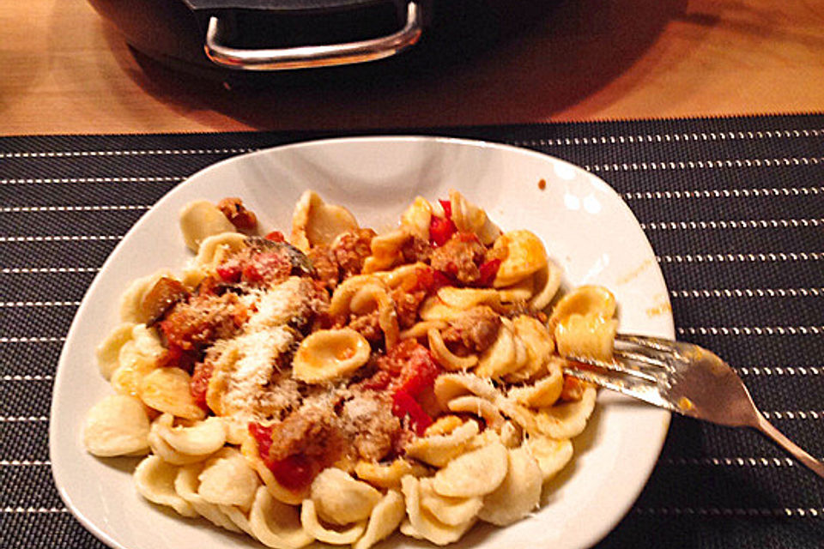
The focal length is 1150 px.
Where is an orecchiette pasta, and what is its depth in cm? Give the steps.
Location: (330, 355)
Endpoints: (293, 368), (367, 342)
Span in the image = √((367 - 293)² + (368 - 342)²) = 78 px
Physical span ≈ 3.0 cm
Distance from the camera = focal length × physical span / span in the image = 1150 × 3.0 / 78 = 44.2 cm
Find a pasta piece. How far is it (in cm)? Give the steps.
Location: (556, 417)
Endpoints: (517, 422), (594, 408)
Span in the image = √((594 - 517)² + (422 - 408)²) = 78 px
Physical span ≈ 2.8 cm
Distance from the camera = focal length × physical span / span in the image = 1150 × 2.8 / 78 = 41.3 cm
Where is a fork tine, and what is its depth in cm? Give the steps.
Location: (621, 386)
Endpoints: (564, 368), (671, 404)
Span in the image = √((671 - 564)² + (404 - 368)²) = 113 px
Physical span ≈ 4.0 cm
Distance from the camera = focal length × physical span / span in the image = 1150 × 4.0 / 113 = 40.7 cm
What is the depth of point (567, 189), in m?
0.474
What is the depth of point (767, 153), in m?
0.541
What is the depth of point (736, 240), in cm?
50.6
